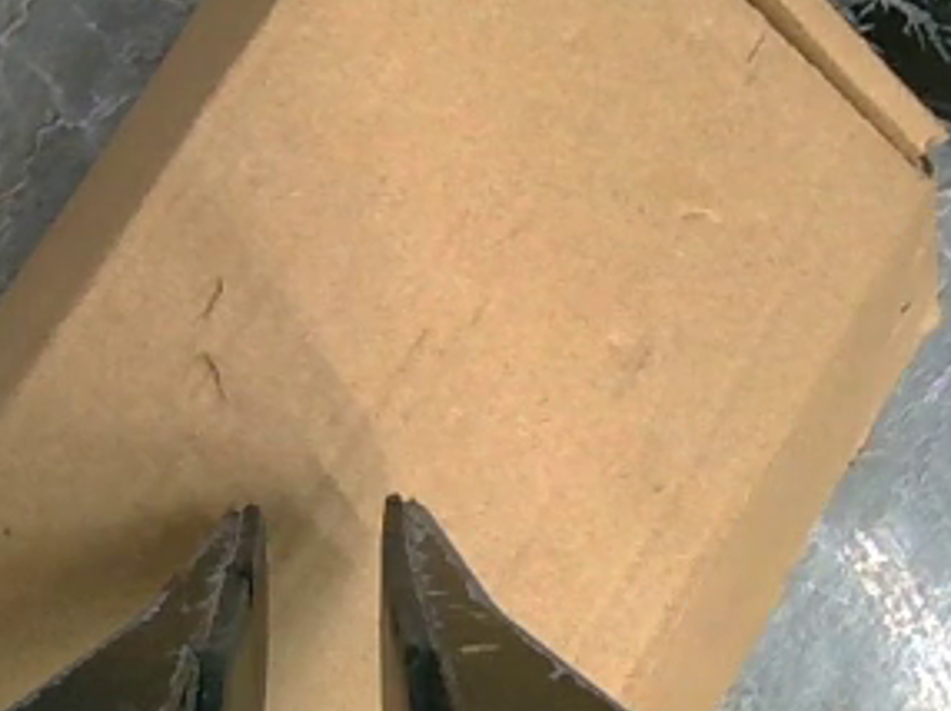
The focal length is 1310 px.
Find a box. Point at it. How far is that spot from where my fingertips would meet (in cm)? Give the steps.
Where the fingertips would meet: at (315, 543), depth ≈ 14.9 cm
Box: at (510, 204), depth ≈ 16.0 cm
Ahead = object depth − fingertip depth = 16.0 − 14.9 = 1.1 cm
Right of the fingertips ≈ 2.4 cm
Down from the fingertips ≈ -4.0 cm
Straight-line distance = √(ahead² + right² + down²) = √(1.1² + 2.4² + (-4.0)²) = 4.8 cm
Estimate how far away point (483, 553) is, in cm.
16.3
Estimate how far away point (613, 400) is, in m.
0.168
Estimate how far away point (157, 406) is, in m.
0.146
